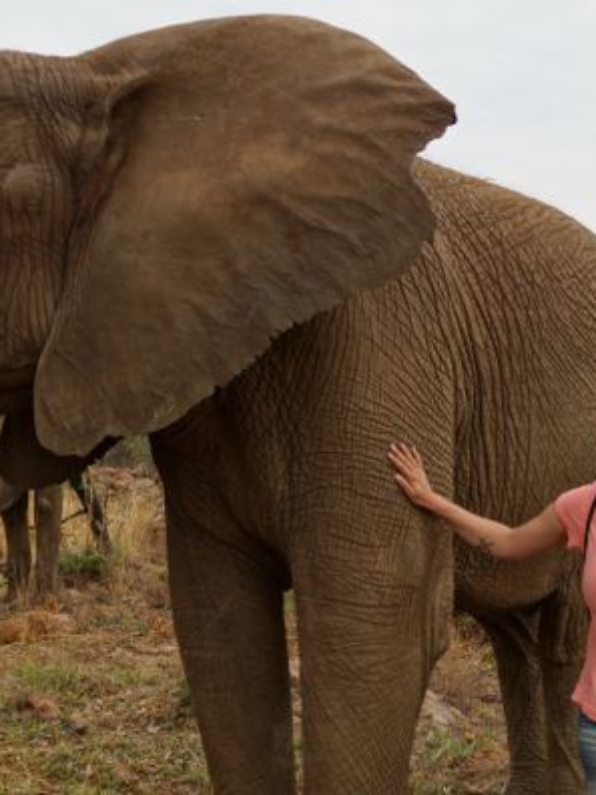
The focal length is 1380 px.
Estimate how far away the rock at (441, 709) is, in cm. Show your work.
Edges: (424, 699), (465, 726)
Physical size ≈ 25.2 cm
Apparent size = √((465 - 424)² + (726 - 699)²) = 49 px
Depth = focal length × physical size / apparent size = 1380 × 25.2 / 49 = 709.7 cm
